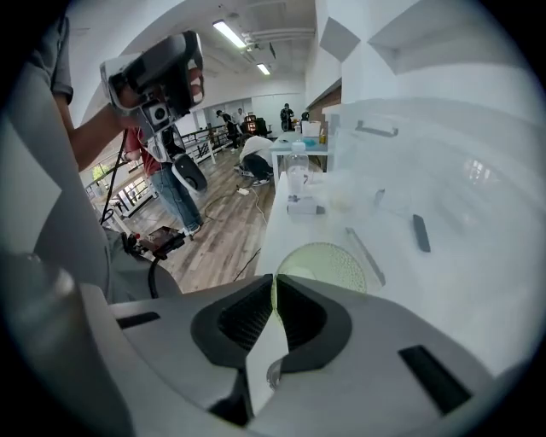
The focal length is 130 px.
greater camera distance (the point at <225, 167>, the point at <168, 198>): point at <225, 167>
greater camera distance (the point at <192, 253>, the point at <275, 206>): point at <192, 253>
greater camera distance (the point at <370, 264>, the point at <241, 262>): point at <241, 262>
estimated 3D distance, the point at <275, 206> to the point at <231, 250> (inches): 39.2
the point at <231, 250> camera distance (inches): 49.1
